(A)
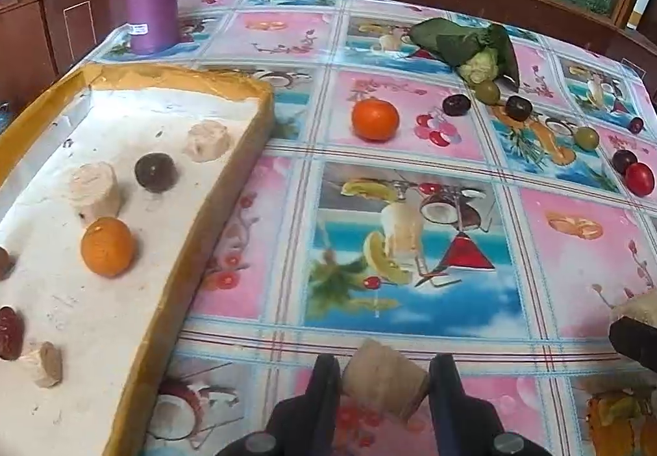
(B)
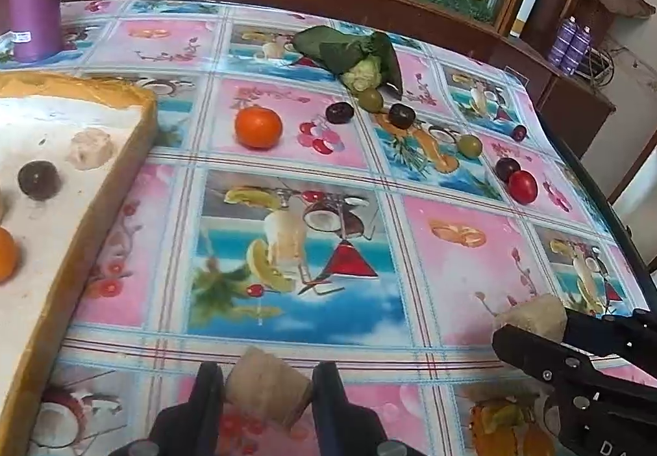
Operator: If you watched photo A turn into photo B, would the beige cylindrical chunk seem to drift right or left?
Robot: left
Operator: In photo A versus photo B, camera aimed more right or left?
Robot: left
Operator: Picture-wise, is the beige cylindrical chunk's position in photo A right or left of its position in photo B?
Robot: right
